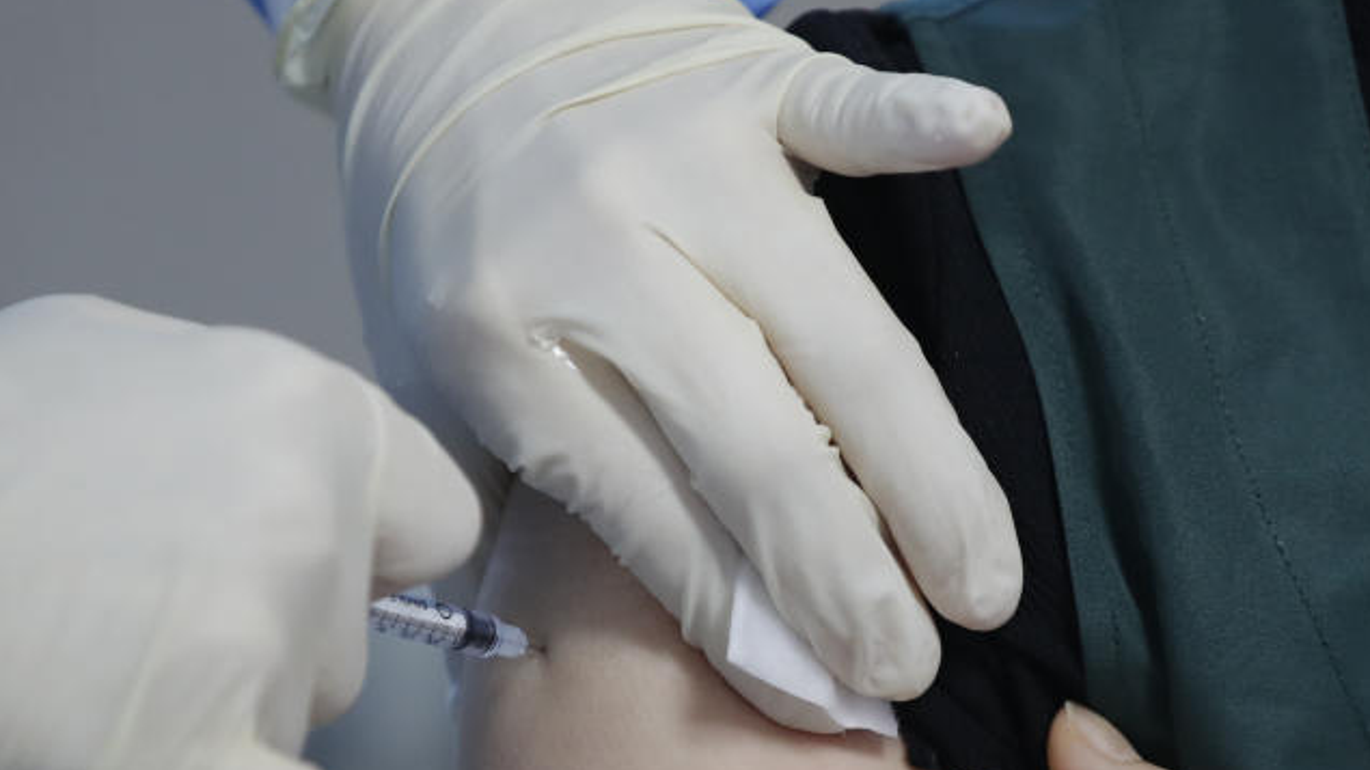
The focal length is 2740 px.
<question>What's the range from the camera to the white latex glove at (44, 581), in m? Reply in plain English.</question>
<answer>About 0.452 metres.</answer>
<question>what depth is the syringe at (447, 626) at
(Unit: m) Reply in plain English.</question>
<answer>I'd say 0.520 metres.</answer>
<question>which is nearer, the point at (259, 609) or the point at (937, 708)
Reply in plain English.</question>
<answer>I'd say the point at (259, 609).</answer>
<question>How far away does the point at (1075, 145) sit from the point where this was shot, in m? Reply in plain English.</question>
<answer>The camera is 0.568 metres from the point at (1075, 145).</answer>
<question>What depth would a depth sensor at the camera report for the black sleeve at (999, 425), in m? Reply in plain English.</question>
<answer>0.555 metres from the camera.</answer>
